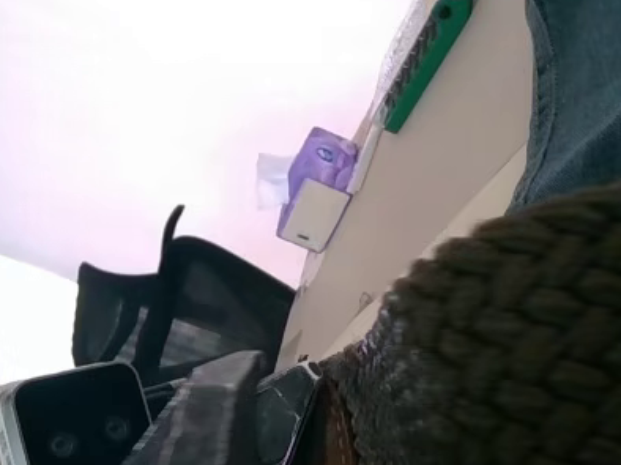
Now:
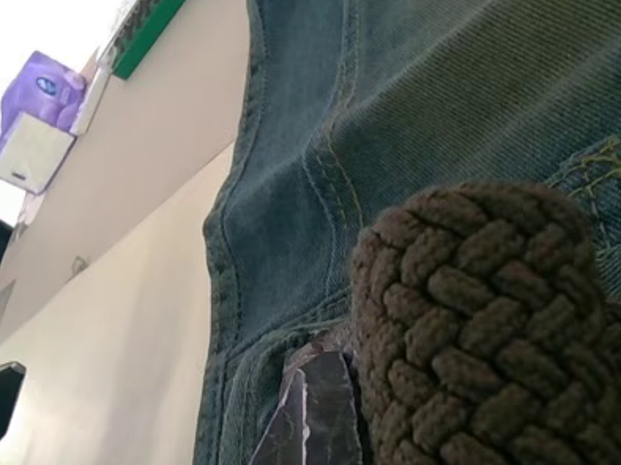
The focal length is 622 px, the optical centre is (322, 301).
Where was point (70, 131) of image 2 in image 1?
[346, 191]
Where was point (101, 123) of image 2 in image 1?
[375, 177]
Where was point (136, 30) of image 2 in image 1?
[405, 84]
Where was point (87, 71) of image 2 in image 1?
[358, 137]
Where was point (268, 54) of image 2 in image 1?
[556, 52]
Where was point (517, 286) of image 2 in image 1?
on the gripper
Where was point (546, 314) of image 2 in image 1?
on the gripper
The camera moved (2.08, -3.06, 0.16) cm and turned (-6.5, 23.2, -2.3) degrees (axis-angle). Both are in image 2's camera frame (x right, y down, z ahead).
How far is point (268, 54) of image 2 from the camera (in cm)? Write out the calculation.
Same point in image 1: (556, 52)
Lens distortion: small
With the camera's turn undone = (556, 52) rotated by (6.5, -23.2, 2.3) degrees = (309, -9)
Parallax in y = -9 - 54 = -63 px
Pixels from centre = -9 - 301 = -310 px
Depth = (focal length * move down - pixels from centre * move ahead) / parallax = (622 * (-3.06) - (-310) * 0.16) / (-63) = (-1903.32 - (-49.6)) / (-63) = -1853.72 / (-63) = 29.4 cm
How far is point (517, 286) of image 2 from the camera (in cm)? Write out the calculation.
Same point in image 1: it moves with the camera, so can't triangulate
Depth ~ 6.2 cm
